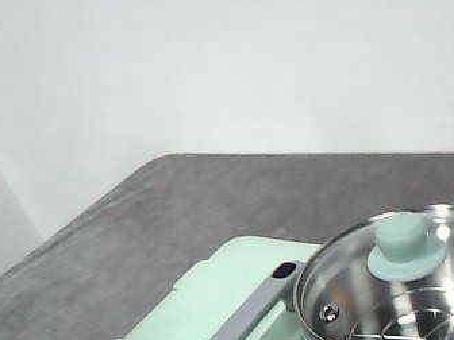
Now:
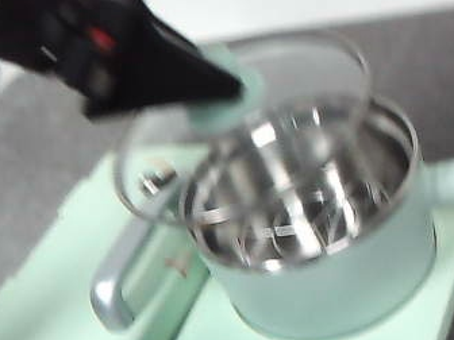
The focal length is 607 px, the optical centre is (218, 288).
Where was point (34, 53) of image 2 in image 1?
moved
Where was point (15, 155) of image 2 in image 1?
[137, 230]
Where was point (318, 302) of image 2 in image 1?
out of view
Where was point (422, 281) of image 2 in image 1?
out of view
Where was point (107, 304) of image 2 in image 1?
out of view
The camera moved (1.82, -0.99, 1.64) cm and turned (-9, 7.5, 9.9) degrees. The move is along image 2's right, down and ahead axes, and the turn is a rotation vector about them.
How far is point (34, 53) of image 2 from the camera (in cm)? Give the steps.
Same point in image 1: it moved, so can't triangulate
Estimated depth ~ 32.8 cm
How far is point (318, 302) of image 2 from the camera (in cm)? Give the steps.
Same point in image 1: out of view, so can't triangulate
Estimated depth ~ 36.9 cm
